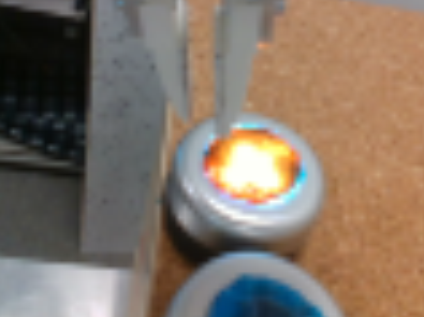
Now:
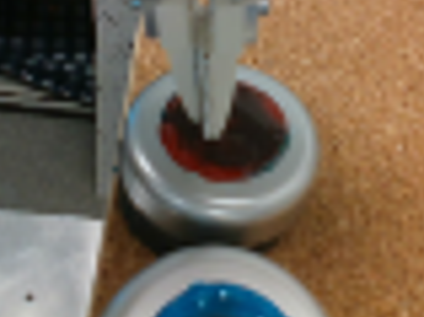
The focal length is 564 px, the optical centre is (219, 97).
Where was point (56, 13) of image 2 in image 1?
[48, 73]
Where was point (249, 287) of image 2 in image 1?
[280, 282]
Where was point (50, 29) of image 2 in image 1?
[42, 89]
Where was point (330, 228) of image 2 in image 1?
[332, 251]
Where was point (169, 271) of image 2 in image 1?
[219, 268]
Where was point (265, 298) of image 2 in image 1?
[292, 289]
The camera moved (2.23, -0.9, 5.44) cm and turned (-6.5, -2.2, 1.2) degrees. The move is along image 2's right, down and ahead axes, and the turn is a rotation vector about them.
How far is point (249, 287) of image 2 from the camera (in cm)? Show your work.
Match in image 1: (280, 282)
Lens distortion: small
Without the rotation = (280, 282) rotated by (6.5, 2.2, -1.2) degrees = (303, 213)
Shift in y = 213 − 287 = -74 px
Pixels from centre = 213 − 97 = 116 px
Depth = (focal length × move down − pixels from centre × move ahead) / shift = (564 × (-0.9) − 116 × 5.44) / (-74) = (-507.6 − 631.04) / (-74) = -1138.64 / (-74) = 15.4 cm
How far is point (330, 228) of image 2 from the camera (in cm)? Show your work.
Match in image 1: (332, 251)
Lens distortion: small
Without the rotation = (332, 251) rotated by (6.5, 2.2, -1.2) degrees = (354, 182)
Shift in y = 182 − 228 = -46 px
Pixels from centre = 182 − 97 = 85 px
Depth = (focal length × move down − pixels from centre × move ahead) / shift = (564 × (-0.9) − 85 × 5.44) / (-46) = (-507.6 − 462.4) / (-46) = -970 / (-46) = 21.1 cm
